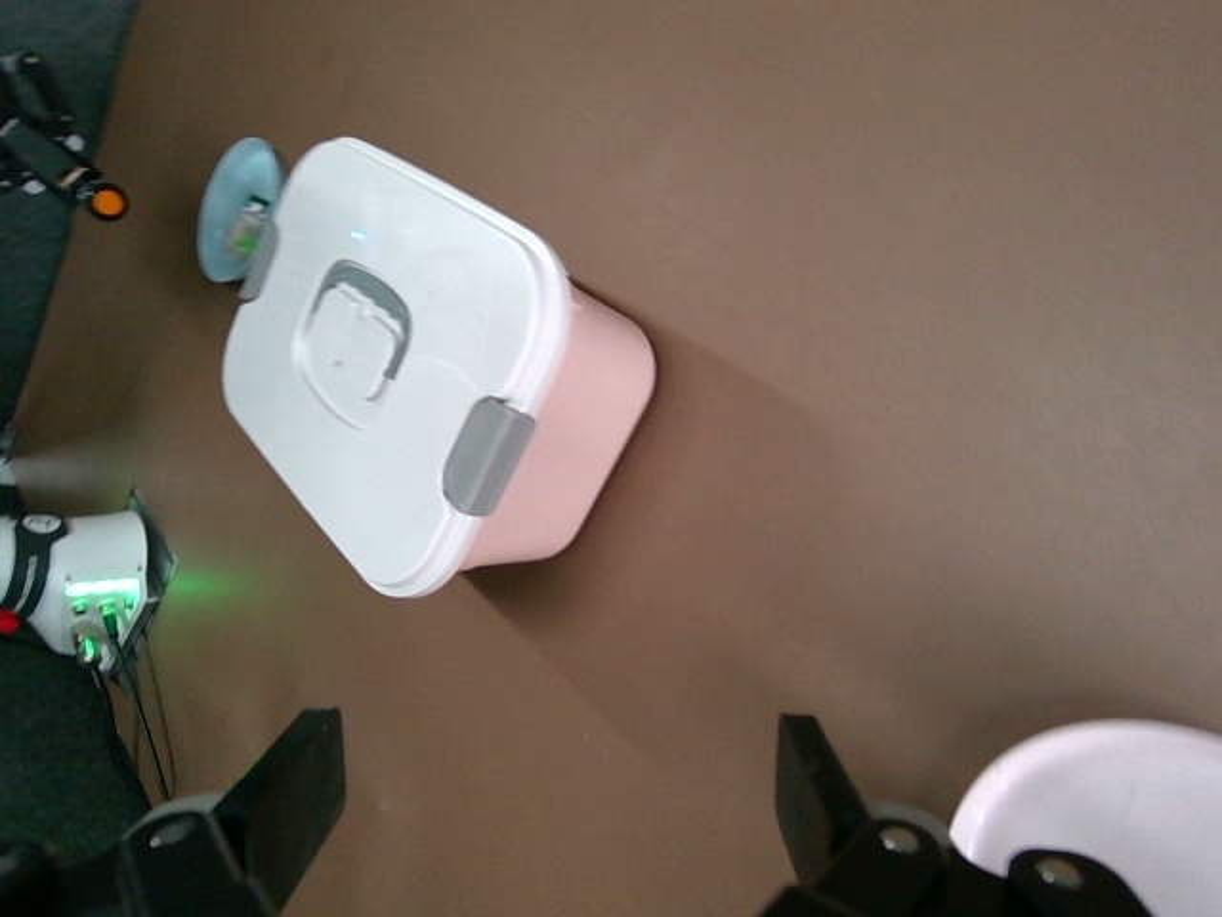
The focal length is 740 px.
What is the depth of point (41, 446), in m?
1.317
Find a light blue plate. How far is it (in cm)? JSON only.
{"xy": [249, 172], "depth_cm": 92.3}
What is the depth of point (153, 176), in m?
1.148
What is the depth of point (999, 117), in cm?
41.2
